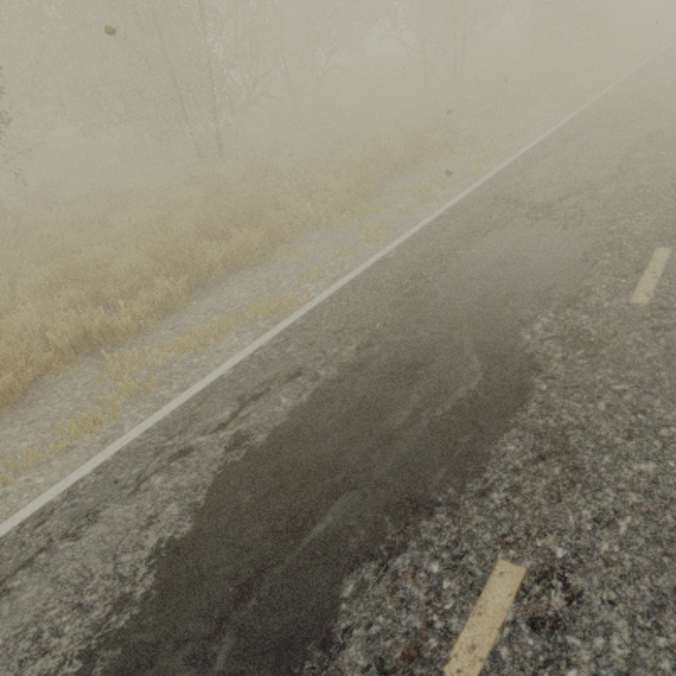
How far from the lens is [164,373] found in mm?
6356

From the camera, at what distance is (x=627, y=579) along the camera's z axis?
8.70 ft

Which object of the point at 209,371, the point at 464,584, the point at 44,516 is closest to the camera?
the point at 464,584

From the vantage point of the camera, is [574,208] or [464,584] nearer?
[464,584]

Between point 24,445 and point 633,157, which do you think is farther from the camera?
point 633,157

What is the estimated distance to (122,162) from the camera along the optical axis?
1744cm

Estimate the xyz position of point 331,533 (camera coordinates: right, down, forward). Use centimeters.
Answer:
(-4, 129, 342)

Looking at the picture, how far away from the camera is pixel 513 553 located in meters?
2.95

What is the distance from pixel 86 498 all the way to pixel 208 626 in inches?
73.8

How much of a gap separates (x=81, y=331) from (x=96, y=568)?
13.5 ft

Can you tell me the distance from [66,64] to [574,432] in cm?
1904

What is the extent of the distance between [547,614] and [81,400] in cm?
528

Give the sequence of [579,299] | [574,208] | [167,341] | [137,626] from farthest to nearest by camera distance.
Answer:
[574,208]
[167,341]
[579,299]
[137,626]

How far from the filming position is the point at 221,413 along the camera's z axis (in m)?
5.05

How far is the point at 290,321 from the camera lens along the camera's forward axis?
656 cm

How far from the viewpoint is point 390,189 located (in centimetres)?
1111

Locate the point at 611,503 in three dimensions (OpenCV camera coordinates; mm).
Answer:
(1738, 1045, 3124)

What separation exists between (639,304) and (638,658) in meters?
3.80

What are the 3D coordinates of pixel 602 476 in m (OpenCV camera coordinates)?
(1.78, 0.92, 3.33)

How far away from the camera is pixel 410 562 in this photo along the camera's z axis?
10.1 feet

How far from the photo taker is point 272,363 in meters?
5.71

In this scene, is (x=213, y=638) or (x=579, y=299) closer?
(x=213, y=638)
